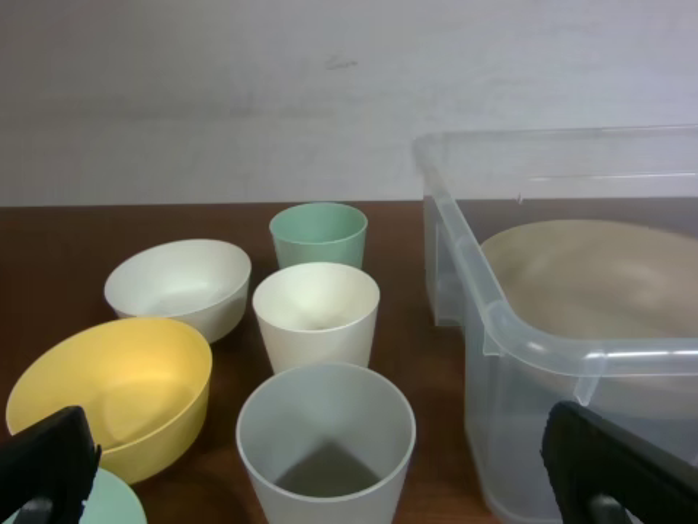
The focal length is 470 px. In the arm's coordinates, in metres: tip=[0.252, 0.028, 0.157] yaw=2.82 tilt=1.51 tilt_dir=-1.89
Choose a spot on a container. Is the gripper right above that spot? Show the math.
Container: pixel (687, 181)
Where the gripper would land: below the image
Offset right in the image ≈ 0.304 m
Offset up in the image ≈ 0.310 m
Image right, in the arm's axes = (cos(yaw), sin(yaw)) = (cos(2.82), sin(2.82)) = (-0.949, 0.316)
Image up, in the arm's axes = (-sin(yaw), cos(yaw)) = (-0.316, -0.949)
Move = offset right * image right + offset up * image up = 0.304 * (-0.949, 0.316) + 0.310 * (-0.316, -0.949) = (-0.386, -0.198) m
Goal = tip + move = (0.252, 0.028) + (-0.386, -0.198) = (-0.134, -0.170) m
Distance to move = sqrt((-0.386)^2 + (-0.198)^2) = 0.434 m
Lined up (within 0.02 m)? 0.434 >= 0.02, so no
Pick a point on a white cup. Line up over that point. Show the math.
White cup: pixel (314, 300)
Where the gripper would land: below the image
Offset right in the image ≈ -0.011 m
Offset up in the image ≈ 0.209 m
Image right, in the arm's axes = (cos(yaw), sin(yaw)) = (cos(2.82), sin(2.82)) = (-0.949, 0.316)
Image up, in the arm's axes = (-sin(yaw), cos(yaw)) = (-0.316, -0.949)
Move = offset right * image right + offset up * image up = -0.011 * (-0.949, 0.316) + 0.209 * (-0.316, -0.949) = (-0.056, -0.202) m
Goal = tip + move = (0.252, 0.028) + (-0.056, -0.202) = (0.196, -0.174) m
Distance to move = sqrt((-0.056)^2 + (-0.202)^2) = 0.210 m
Lined up before moving (within 0.02 m)? 0.210 >= 0.02, so no
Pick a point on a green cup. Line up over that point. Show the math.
Green cup: pixel (317, 230)
Where the gripper would land: below the image
Offset right in the image ≈ -0.010 m
Offset up in the image ≈ 0.305 m
Image right, in the arm's axes = (cos(yaw), sin(yaw)) = (cos(2.82), sin(2.82)) = (-0.949, 0.316)
Image up, in the arm's axes = (-sin(yaw), cos(yaw)) = (-0.316, -0.949)
Move = offset right * image right + offset up * image up = -0.010 * (-0.949, 0.316) + 0.305 * (-0.316, -0.949) = (-0.087, -0.293) m
Goal = tip + move = (0.252, 0.028) + (-0.087, -0.293) = (0.165, -0.265) m
Distance to move = sqrt((-0.087)^2 + (-0.293)^2) = 0.306 m
Lined up before moving (within 0.02 m)? 0.306 >= 0.02, so no
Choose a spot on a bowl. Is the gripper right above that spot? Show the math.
Bowl: pixel (127, 370)
Where the gripper would land: below the image
Offset right in the image ≈ -0.150 m
Offset up in the image ≈ 0.194 m
Image right, in the arm's axes = (cos(yaw), sin(yaw)) = (cos(2.82), sin(2.82)) = (-0.949, 0.316)
Image up, in the arm's axes = (-sin(yaw), cos(yaw)) = (-0.316, -0.949)
Move = offset right * image right + offset up * image up = -0.150 * (-0.949, 0.316) + 0.194 * (-0.316, -0.949) = (0.081, -0.232) m
Goal = tip + move = (0.252, 0.028) + (0.081, -0.232) = (0.333, -0.204) m
Distance to move = sqrt(0.081^2 + (-0.232)^2) = 0.246 m
Lined up (within 0.02 m)? 0.246 >= 0.02, so no
